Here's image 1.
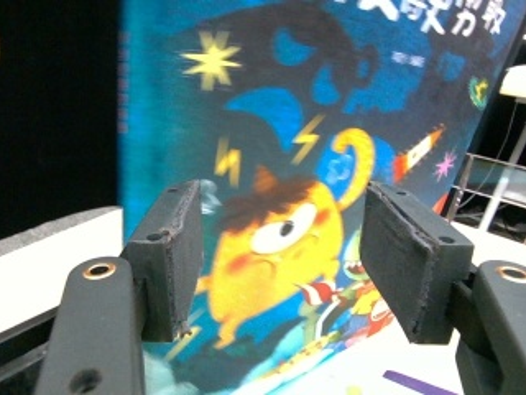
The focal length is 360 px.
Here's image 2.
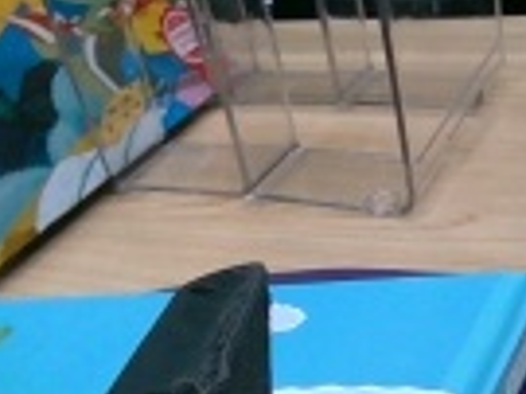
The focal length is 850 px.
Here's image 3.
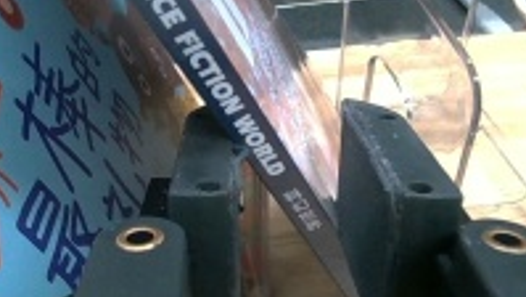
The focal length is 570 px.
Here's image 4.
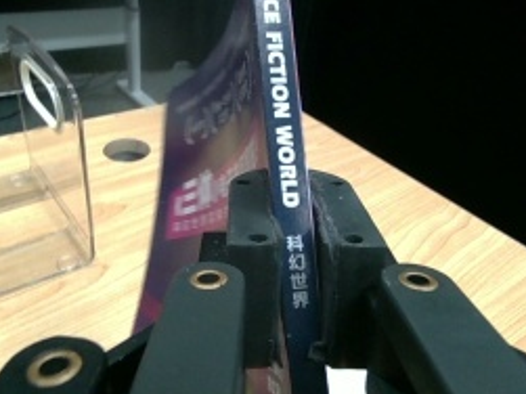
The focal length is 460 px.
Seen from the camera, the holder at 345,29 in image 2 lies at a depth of four hundred thirty-four millimetres.
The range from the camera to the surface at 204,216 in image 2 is three hundred ninety-five millimetres.
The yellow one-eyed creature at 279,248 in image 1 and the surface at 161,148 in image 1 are eighty-one millimetres apart.
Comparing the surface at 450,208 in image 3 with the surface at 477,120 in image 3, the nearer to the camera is the surface at 450,208 in image 3.
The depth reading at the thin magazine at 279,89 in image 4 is ninety-one millimetres.
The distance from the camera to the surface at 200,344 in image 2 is eighty-eight millimetres.
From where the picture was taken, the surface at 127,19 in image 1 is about one hundred millimetres away.
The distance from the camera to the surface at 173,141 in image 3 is two hundred forty millimetres.
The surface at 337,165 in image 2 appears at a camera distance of four hundred five millimetres.
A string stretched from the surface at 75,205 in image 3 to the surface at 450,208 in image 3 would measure ninety-five millimetres.
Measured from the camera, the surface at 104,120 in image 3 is one hundred seventy-eight millimetres away.
